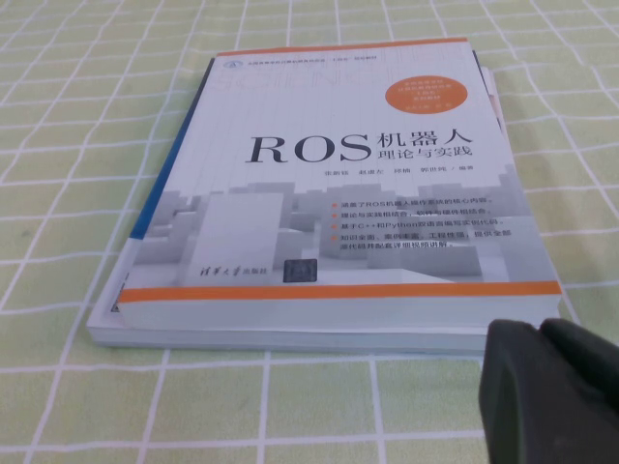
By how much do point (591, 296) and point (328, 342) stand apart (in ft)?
0.407

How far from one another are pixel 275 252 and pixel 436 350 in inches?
3.43

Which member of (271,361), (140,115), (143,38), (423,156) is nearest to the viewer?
(271,361)

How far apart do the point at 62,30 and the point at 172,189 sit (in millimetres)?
390

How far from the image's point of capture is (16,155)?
443 mm

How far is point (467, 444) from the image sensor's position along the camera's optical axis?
23.1 cm

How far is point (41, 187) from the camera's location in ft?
1.336

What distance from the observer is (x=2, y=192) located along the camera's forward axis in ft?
1.343

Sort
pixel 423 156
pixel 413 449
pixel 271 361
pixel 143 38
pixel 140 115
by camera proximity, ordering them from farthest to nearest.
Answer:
pixel 143 38, pixel 140 115, pixel 423 156, pixel 271 361, pixel 413 449

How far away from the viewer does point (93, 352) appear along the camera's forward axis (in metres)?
0.295

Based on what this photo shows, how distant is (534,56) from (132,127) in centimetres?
31.4

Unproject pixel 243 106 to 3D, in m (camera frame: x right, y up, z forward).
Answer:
(-0.046, 0.088, 0.396)

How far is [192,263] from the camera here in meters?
0.287

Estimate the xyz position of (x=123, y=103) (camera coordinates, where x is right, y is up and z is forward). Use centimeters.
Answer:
(-15.3, 10.9, 48.2)

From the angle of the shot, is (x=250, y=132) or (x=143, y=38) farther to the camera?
(x=143, y=38)

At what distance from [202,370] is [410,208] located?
0.127m

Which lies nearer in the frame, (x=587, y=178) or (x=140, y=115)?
(x=587, y=178)

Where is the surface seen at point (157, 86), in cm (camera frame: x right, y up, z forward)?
(-13.0, 12.8, 49.9)

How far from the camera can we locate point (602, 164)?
34.6cm

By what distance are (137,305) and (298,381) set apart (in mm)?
82

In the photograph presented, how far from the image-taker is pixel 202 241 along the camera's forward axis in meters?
0.297

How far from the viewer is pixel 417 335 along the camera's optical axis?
258mm

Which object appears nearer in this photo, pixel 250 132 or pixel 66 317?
pixel 66 317
